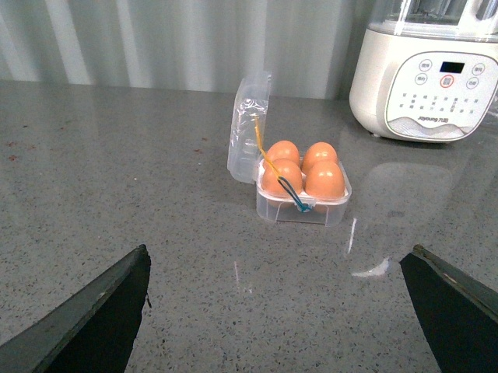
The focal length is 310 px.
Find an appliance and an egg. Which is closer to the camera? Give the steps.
Appliance: pixel (426, 79), depth ~ 45.0 cm
Egg: pixel (319, 151), depth ~ 34.5 cm
Comparison: 34.5 < 45.0
Closer: egg
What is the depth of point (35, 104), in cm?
63.4
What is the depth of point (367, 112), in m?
0.522
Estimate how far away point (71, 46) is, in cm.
73.7
